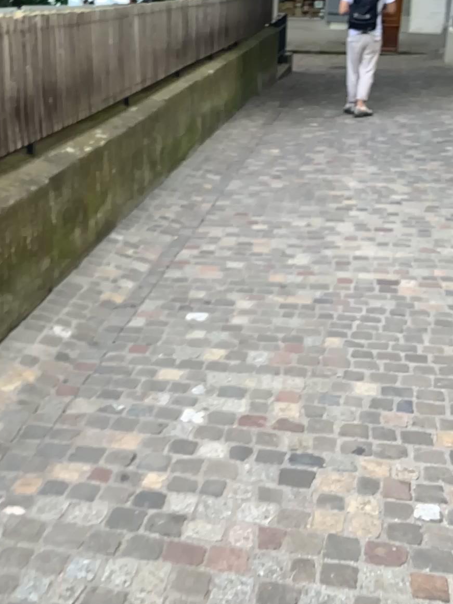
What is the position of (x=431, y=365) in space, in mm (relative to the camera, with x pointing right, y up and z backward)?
(781, -241, -3264)

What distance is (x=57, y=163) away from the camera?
4047mm

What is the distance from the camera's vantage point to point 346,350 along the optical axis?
3.41 m

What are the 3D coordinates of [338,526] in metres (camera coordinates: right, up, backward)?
(0.30, -0.60, -2.32)

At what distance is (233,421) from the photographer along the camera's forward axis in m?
2.87

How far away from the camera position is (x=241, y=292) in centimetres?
405

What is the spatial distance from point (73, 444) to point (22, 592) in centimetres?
70

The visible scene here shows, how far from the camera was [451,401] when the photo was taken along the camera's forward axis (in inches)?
118

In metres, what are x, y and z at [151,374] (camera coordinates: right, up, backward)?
(-0.29, -0.27, -3.20)

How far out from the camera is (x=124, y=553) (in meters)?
2.20

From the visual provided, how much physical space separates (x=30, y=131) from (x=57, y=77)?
1.63 ft

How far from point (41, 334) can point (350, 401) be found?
1.35 meters

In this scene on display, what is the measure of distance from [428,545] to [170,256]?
2628mm

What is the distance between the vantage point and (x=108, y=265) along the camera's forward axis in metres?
4.44

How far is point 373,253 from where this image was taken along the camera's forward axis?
465cm

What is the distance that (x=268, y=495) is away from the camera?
96.7 inches
